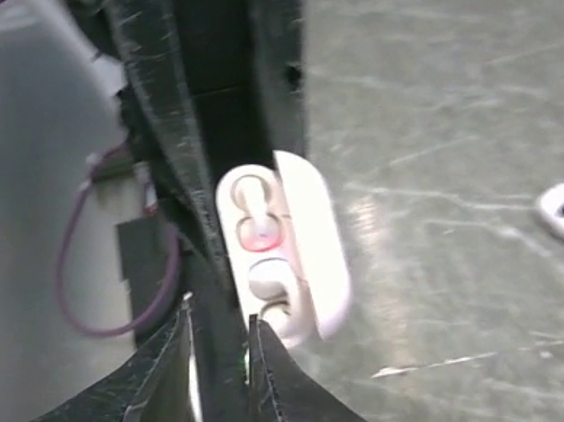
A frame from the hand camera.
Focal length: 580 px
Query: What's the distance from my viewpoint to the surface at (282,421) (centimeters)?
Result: 8.0cm
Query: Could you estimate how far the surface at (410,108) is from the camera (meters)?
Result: 0.647m
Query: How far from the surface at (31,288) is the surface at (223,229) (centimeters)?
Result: 44.6cm
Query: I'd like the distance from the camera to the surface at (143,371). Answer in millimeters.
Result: 101mm
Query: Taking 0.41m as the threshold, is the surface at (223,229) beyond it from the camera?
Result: Nope
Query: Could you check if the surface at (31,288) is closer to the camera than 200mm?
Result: Nope
